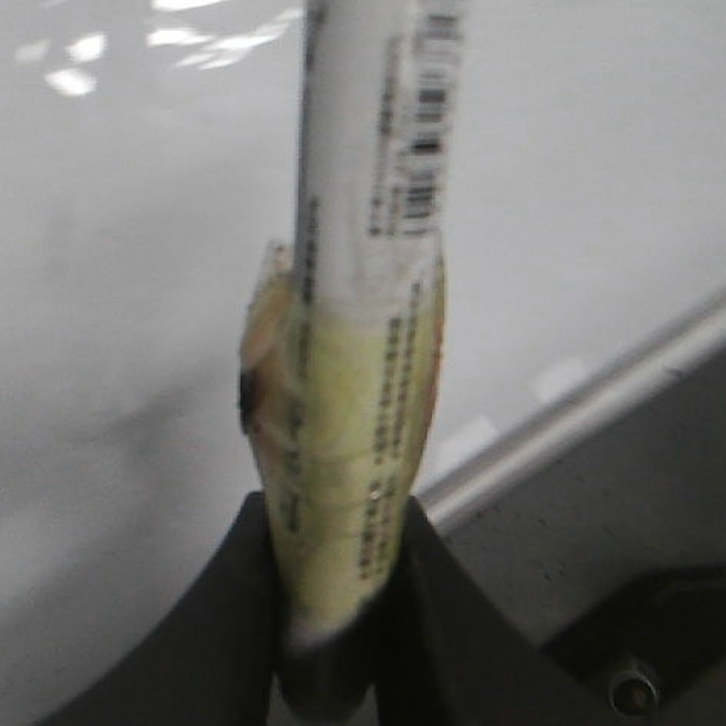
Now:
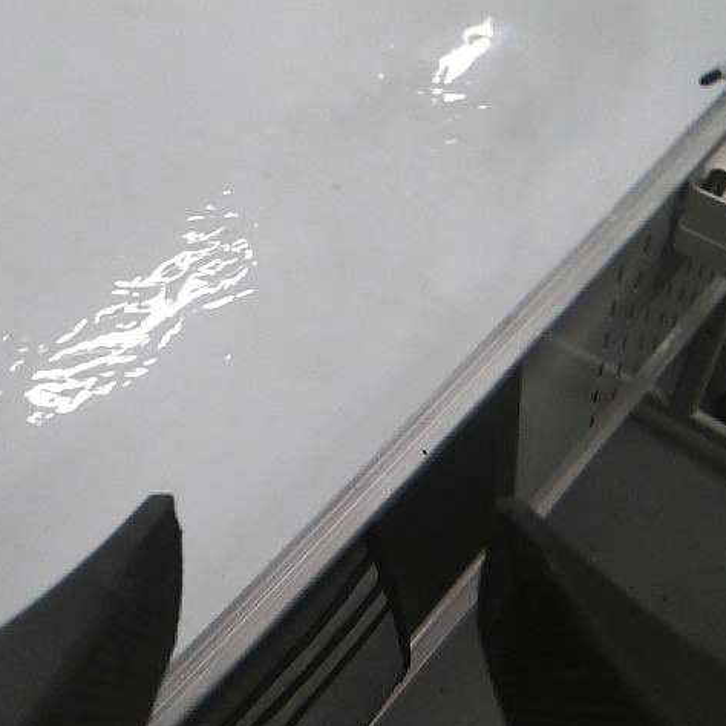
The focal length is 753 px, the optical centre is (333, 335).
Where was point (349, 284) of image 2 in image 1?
[677, 130]
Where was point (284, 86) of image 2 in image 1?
out of view
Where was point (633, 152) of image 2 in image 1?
out of view
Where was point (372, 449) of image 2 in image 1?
[617, 364]
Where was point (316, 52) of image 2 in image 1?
out of view
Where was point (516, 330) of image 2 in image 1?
out of view
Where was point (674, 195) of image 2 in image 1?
out of view
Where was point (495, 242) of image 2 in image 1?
out of view
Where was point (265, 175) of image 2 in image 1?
out of view
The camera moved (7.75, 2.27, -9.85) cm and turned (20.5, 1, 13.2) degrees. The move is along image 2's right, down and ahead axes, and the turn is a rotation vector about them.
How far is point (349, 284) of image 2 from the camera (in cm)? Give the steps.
In image 1: (677, 130)
Lens distortion: small
Corrected for the turn = (677, 130) rotated by (-20.5, -1, -13.2) degrees = (623, 335)
Disparity in x = 623 − 349 = 274 px
Pixels from centre = 623 − 333 = 290 px
Depth = (focal length × move right − pixels from centre × move ahead) / disparity = (753 × 7.75 − 290 × (-9.85)) / 274 = (5835.75 − (-2856.5)) / 274 = 8692.25 / 274 = 31.7 cm
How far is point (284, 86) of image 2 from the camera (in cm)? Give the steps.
In image 1: out of view, so can't triangulate
Depth ≈ 30.9 cm
